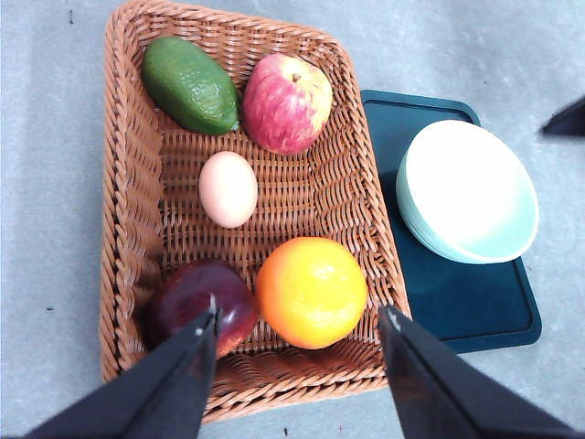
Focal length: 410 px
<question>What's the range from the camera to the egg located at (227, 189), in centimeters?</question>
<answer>29.9 cm</answer>
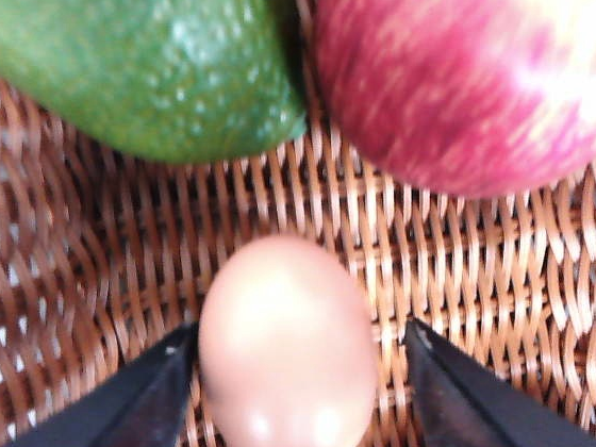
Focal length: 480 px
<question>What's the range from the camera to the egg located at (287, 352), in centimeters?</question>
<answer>10.4 cm</answer>
